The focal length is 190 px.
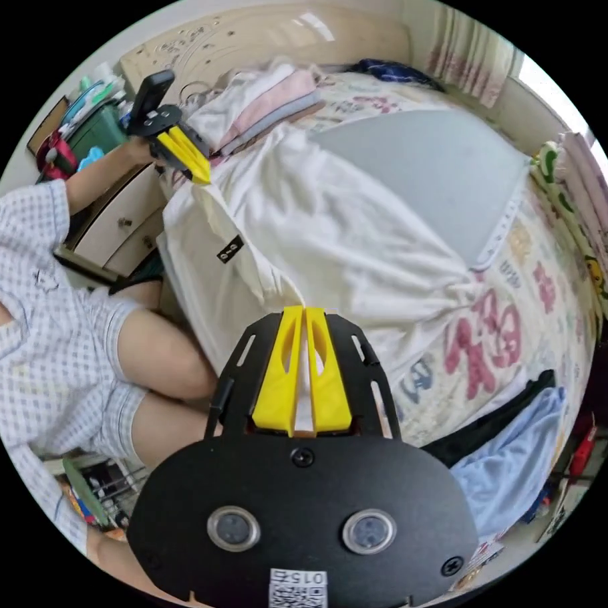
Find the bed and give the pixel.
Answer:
(519, 301)

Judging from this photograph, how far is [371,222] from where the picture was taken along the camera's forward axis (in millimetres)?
382

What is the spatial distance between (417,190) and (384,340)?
408mm

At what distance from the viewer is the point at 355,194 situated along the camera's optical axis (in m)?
0.389

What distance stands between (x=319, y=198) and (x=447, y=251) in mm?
323

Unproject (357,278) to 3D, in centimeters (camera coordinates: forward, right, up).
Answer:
(35.7, 10.5, 5.1)

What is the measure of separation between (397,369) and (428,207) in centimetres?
40.3

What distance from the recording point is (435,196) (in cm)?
39.3

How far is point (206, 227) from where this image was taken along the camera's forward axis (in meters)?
0.409

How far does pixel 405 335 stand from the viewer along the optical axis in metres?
0.329

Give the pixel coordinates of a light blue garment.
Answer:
(512, 456)

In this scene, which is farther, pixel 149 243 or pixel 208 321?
pixel 149 243

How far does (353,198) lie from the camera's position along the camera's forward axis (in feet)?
1.268

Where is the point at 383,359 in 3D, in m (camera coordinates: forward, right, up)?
(0.322, 0.149, -0.101)

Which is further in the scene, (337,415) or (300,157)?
(300,157)

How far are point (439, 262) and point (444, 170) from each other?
378mm

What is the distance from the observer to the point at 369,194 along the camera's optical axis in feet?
1.271

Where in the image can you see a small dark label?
[230,250]

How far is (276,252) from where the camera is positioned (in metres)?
0.382
